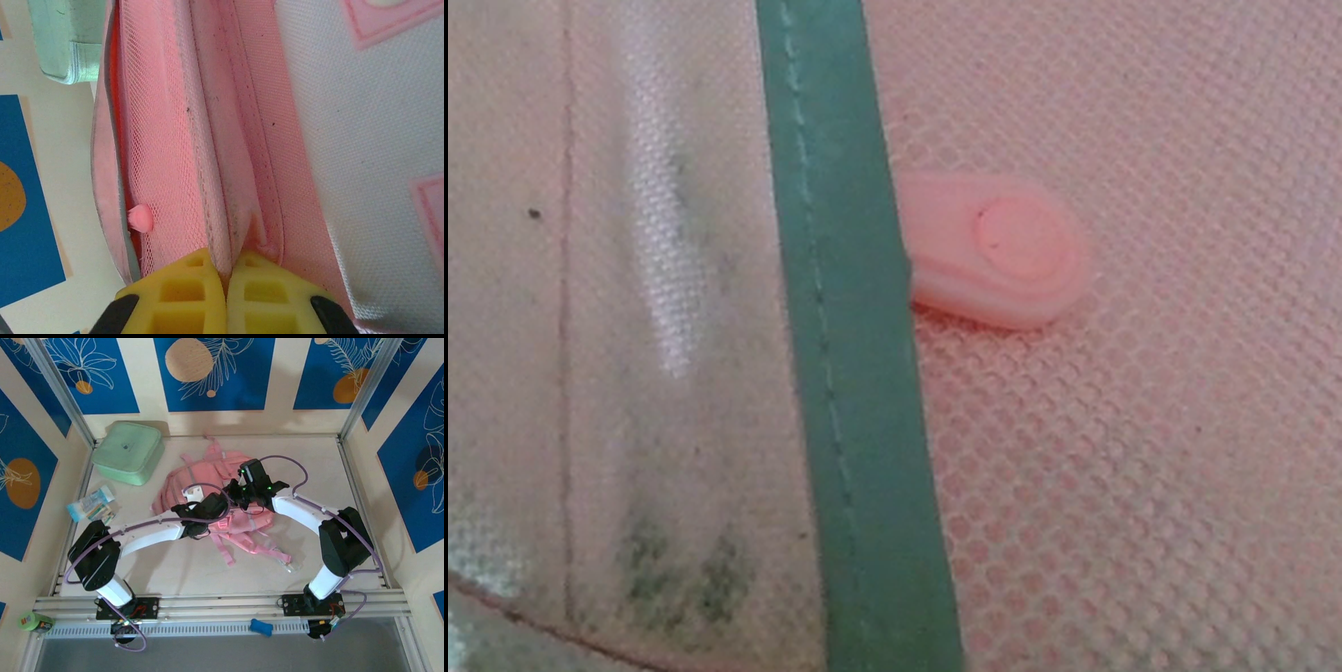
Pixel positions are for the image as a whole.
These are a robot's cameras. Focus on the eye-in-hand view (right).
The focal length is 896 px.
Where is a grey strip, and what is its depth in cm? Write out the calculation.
Location: (846, 307)
Endpoints: (784, 286), (908, 273)
Span in pixels = sqrt((908 - 784)^2 + (286 - 273)^2) = 125 px
Actual span ≈ 1.0 cm
Depth = focal length * actual span / span in pixels = 896 * 1.0 / 125 = 7.2 cm
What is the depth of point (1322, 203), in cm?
8.9
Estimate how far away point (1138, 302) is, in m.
0.080
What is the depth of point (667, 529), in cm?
6.6
